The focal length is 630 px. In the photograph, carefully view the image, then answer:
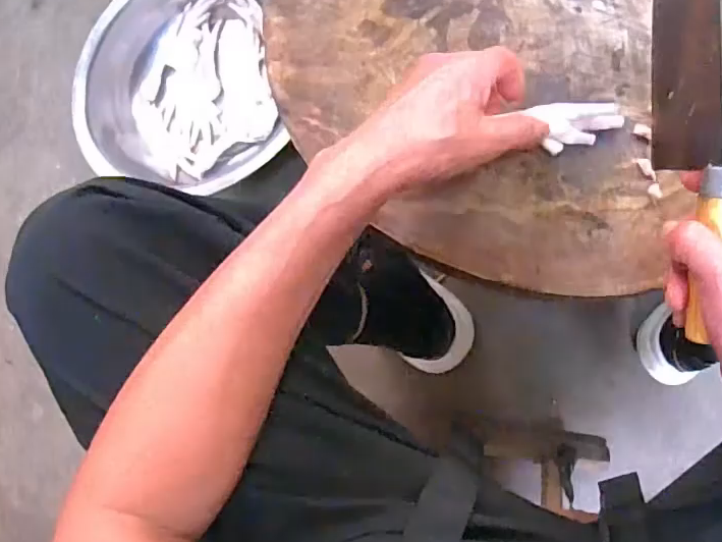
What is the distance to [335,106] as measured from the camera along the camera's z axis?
437 millimetres

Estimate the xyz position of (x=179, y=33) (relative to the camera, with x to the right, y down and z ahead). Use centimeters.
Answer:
(-25.9, -33.4, 80.1)

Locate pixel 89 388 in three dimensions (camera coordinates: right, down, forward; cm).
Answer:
(-14.6, 5.5, 30.6)

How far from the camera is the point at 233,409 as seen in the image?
29.6 centimetres

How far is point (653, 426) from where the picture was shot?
69.1cm

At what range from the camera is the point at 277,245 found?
0.306 m

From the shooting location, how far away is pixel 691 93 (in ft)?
1.060

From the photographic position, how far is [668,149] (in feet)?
1.165

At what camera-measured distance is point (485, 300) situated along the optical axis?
76.5 centimetres

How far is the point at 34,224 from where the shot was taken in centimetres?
32.6

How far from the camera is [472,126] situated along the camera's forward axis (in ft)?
1.108

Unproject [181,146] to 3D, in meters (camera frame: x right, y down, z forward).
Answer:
(-0.243, -0.171, 0.809)
